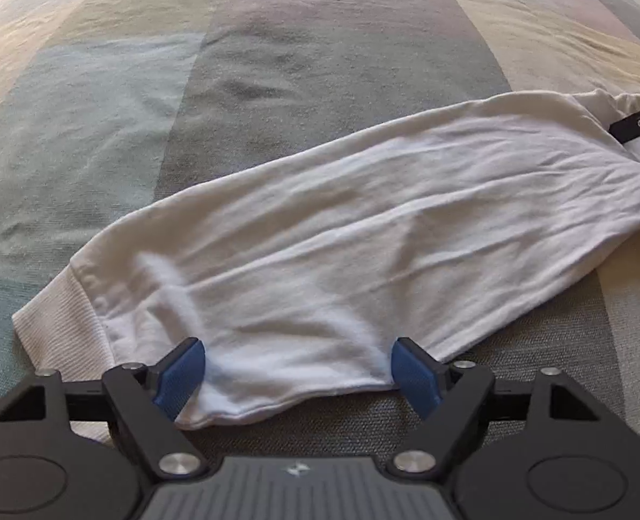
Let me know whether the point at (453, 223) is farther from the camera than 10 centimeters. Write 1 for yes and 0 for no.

1

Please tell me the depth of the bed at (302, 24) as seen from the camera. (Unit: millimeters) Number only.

290

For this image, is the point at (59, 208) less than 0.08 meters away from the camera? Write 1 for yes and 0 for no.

0

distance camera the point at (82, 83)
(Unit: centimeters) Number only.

24.7

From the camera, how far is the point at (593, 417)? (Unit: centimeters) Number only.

7.0

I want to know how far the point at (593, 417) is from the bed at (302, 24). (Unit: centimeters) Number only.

32.6

